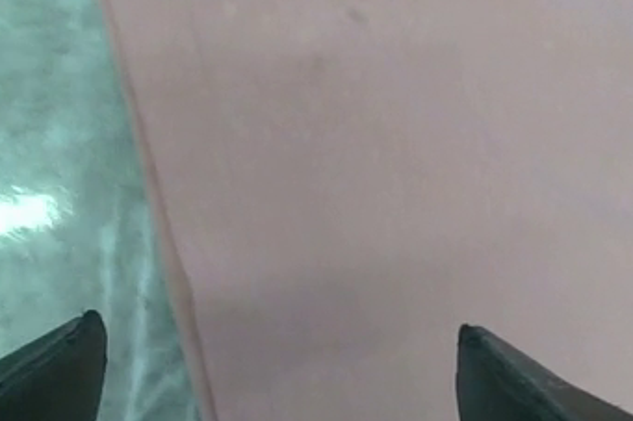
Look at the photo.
jaw tips to the cloth at 596,136 forward along the gripper's axis:
14.7 centimetres.
the cloth at 596,136 side relative to gripper (left/right):
Right.
